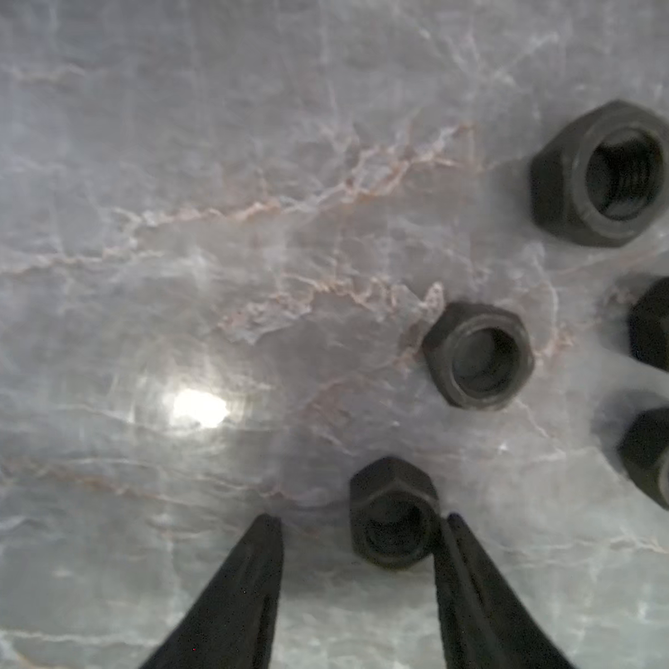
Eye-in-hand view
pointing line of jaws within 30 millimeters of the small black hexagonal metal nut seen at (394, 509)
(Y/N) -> Y.
